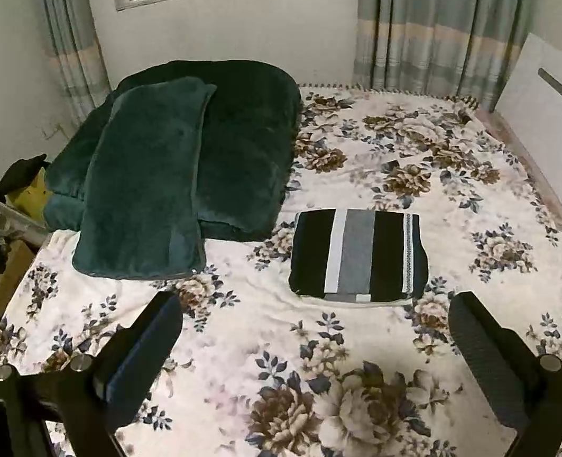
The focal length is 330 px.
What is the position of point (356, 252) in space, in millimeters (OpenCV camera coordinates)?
(158, 52, 668)

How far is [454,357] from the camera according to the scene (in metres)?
0.578

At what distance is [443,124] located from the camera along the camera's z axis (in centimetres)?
112.1

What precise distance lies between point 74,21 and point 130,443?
6.108ft

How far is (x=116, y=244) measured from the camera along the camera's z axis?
76.8 cm

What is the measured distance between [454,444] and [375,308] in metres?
0.355

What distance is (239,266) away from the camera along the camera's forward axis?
79.1cm

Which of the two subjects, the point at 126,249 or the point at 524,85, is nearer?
the point at 126,249

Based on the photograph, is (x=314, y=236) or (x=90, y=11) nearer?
(x=314, y=236)

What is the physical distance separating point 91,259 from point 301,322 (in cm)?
57.5

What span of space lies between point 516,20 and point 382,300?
1485 millimetres

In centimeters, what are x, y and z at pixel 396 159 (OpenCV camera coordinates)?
(37.7, -22.3, 98.7)

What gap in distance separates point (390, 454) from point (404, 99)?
51.92 inches

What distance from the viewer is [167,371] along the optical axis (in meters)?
0.620

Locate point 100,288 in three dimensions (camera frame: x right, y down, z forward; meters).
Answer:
(-0.485, 0.168, 0.760)

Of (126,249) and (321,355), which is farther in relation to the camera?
(126,249)

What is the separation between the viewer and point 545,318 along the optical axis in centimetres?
58.2

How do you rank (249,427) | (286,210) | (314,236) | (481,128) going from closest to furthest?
1. (249,427)
2. (314,236)
3. (286,210)
4. (481,128)

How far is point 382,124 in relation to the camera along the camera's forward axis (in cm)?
112.3

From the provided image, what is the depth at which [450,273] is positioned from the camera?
0.714 metres

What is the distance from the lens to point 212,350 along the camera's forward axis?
0.650 m

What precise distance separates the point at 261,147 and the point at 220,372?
591mm

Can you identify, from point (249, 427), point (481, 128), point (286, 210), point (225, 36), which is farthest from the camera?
point (225, 36)
